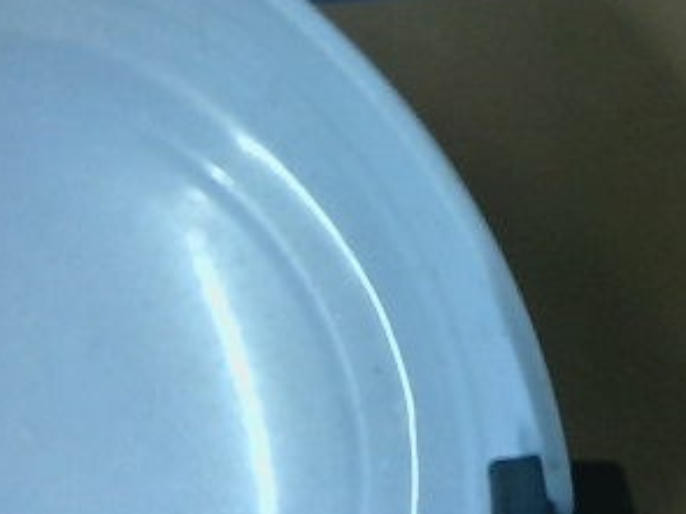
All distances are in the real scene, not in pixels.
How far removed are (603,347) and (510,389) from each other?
0.022m

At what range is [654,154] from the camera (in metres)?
0.170

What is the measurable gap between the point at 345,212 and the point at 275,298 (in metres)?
0.020

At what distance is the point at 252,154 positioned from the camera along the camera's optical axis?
18.1 cm

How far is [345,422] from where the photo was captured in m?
0.193

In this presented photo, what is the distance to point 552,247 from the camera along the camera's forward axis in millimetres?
179

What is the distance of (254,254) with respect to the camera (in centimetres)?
18.6

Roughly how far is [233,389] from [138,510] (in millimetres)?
31

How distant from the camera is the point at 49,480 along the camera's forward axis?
0.209m

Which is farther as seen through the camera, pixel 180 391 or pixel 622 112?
pixel 180 391

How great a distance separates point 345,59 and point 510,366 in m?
0.054

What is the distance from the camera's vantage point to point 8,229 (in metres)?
0.194

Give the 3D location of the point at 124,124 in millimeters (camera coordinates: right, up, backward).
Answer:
(-36, 22, -184)

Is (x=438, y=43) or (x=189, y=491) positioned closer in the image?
(x=438, y=43)

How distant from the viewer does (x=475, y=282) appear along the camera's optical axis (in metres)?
0.171

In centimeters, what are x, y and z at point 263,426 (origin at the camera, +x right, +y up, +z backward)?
(-1.3, -2.9, -19.6)

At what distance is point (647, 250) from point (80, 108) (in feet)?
0.318

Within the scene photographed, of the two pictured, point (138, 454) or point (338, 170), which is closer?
point (338, 170)

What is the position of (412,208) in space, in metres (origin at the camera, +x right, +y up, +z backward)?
(0.011, 0.008, -0.174)

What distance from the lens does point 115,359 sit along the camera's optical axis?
0.198 meters
